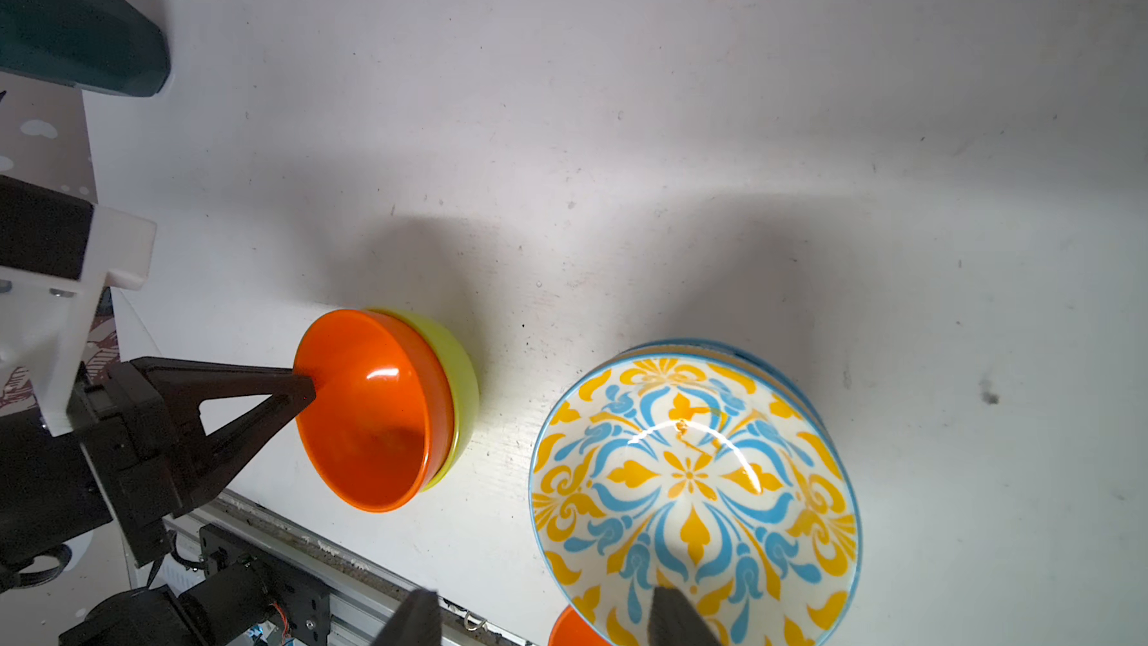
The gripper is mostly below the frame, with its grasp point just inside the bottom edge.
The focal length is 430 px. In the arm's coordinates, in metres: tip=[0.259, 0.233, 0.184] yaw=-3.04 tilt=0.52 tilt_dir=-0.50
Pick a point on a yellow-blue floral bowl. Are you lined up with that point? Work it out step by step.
Yellow-blue floral bowl: at (692, 490)
Spot straight below the gripper: (657, 434)
Gap right in the picture ≈ 0.018 m
Gap up in the picture ≈ -0.023 m
Picture right, in the arm's axes = (cos(yaw), sin(yaw)) = (cos(-3.04), sin(-3.04)) = (-0.995, -0.101)
Picture up, in the arm's axes = (-sin(yaw), cos(yaw)) = (0.101, -0.995)
Move = gap right * picture right + gap up * picture up = 0.018 * (-0.995, -0.101) + (-0.023) * (0.101, -0.995) = (-0.020, 0.021) m
Target = tip + move = (0.259, 0.233) + (-0.020, 0.021) = (0.239, 0.254) m
Length of the move = sqrt((-0.020)^2 + 0.021^2) = 0.029 m
Lined up (within 0.02 m)? 0.029 >= 0.02, so no
